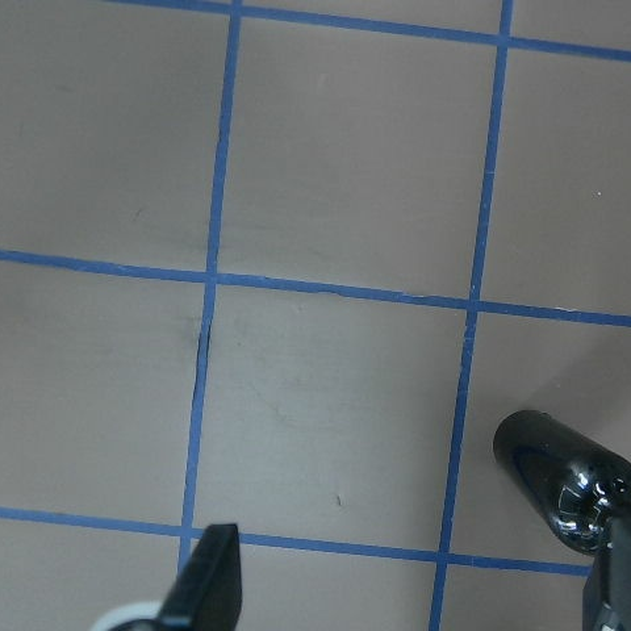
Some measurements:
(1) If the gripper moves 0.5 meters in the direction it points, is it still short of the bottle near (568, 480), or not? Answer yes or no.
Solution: no
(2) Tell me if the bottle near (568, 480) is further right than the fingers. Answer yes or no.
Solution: yes
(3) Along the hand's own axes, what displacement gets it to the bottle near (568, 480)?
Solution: 0.120 meters to the right, 0.081 meters down, 0.248 meters forward
